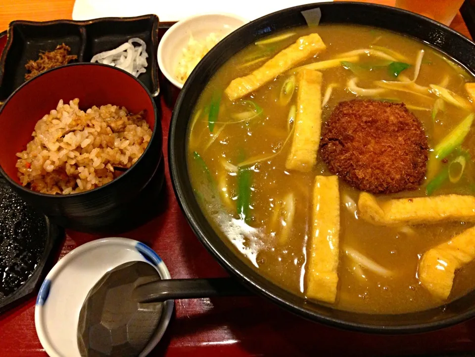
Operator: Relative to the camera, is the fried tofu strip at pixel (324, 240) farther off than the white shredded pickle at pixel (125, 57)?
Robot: no
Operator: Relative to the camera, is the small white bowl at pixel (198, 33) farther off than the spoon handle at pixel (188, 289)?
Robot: yes
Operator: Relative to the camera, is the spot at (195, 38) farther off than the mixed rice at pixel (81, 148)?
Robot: yes
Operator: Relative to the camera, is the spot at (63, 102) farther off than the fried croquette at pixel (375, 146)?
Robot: yes
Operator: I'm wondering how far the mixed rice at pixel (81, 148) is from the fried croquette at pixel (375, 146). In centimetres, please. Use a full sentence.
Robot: The fried croquette at pixel (375, 146) and the mixed rice at pixel (81, 148) sit about 18.9 cm from each other.
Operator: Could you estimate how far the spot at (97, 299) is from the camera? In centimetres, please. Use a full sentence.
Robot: The camera is separated from the spot at (97, 299) by 27.5 cm.
